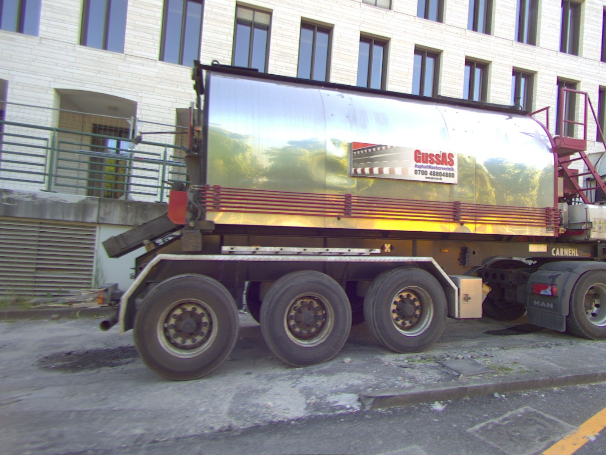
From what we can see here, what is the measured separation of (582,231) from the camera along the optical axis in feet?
18.0

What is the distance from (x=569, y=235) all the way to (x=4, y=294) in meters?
9.62

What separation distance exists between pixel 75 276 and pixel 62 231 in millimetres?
868

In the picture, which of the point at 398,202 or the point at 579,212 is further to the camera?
the point at 579,212

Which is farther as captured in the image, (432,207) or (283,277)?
(432,207)

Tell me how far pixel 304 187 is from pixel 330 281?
1110 mm

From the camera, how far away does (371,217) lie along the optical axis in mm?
4624

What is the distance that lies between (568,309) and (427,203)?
2.60 metres

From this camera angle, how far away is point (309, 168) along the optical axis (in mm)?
4380

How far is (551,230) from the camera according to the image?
5280 millimetres

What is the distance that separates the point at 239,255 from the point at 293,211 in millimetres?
804

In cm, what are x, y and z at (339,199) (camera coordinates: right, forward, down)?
(44, 452, -32)

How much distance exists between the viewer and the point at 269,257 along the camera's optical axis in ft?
13.4

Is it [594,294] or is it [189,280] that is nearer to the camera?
[189,280]

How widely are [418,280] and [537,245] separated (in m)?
2.48

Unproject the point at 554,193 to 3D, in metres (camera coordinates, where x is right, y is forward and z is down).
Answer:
(3.98, 5.71, -0.52)

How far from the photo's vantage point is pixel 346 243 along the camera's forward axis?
487 cm

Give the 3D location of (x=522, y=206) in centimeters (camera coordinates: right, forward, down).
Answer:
(313, 517, -30)

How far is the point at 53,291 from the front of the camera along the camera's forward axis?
24.2 feet

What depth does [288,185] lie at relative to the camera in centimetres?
433

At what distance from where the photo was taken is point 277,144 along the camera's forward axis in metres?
4.31

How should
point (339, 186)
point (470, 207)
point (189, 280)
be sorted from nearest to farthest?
point (189, 280)
point (339, 186)
point (470, 207)

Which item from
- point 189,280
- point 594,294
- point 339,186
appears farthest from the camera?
point 594,294
